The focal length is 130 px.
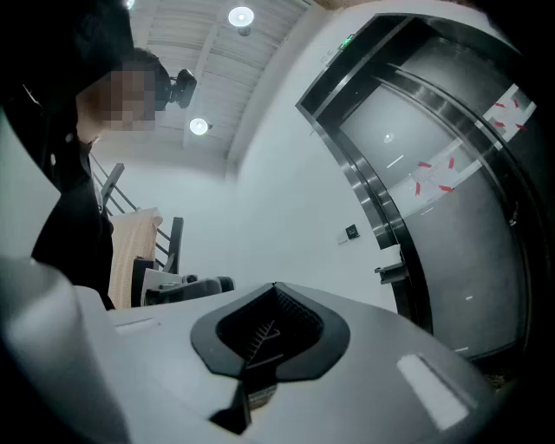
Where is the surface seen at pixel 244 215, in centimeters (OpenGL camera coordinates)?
(-84.5, 13.6, -325.5)

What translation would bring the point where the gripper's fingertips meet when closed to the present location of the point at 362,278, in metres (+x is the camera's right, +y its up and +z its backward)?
(0.600, -0.350, -0.666)

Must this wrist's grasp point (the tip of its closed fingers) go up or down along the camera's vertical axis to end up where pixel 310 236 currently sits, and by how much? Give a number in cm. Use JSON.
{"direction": "down", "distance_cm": 10.2}

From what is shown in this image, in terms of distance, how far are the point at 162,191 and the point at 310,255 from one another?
14.816ft

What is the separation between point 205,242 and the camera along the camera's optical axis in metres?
3.268

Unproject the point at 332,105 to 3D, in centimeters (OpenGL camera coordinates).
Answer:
(62.0, 130.2, -112.6)

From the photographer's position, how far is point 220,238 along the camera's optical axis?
3.491m

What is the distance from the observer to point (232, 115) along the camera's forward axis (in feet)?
12.140

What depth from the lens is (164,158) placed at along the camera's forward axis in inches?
144.87

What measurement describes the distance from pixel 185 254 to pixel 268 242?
8.025 ft

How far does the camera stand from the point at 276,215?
6.236ft

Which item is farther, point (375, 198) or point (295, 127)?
point (295, 127)

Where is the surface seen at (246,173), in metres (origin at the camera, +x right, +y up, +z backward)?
(-0.868, 1.328, -3.528)

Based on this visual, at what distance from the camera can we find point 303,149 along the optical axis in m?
1.522

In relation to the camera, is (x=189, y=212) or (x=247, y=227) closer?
(x=247, y=227)

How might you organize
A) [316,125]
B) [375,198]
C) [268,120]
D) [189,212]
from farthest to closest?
[189,212], [268,120], [316,125], [375,198]

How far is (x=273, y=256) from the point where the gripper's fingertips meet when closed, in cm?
178.3

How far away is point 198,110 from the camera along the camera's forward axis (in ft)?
10.784

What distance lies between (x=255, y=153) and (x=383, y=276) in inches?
137.99

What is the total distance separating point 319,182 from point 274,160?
4.102ft

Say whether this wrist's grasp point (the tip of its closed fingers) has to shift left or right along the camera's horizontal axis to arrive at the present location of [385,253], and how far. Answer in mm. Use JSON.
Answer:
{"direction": "right", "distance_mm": 652}

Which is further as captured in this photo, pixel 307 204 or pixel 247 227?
pixel 247 227

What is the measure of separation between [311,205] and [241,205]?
268.6 centimetres

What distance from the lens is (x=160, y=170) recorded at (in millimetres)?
3448

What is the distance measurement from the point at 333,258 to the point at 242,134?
475.4 cm

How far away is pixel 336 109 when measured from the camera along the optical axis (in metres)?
1.161

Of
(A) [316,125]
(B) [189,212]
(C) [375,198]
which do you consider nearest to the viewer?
(C) [375,198]
